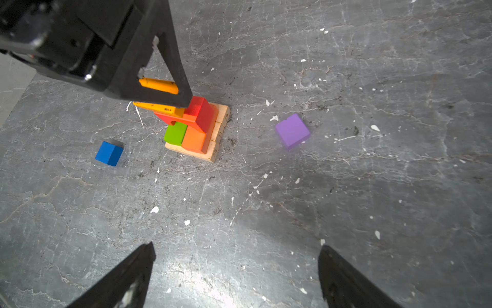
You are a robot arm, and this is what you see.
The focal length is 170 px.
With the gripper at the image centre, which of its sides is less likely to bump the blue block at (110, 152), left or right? right
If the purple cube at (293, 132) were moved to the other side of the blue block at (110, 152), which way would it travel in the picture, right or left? left
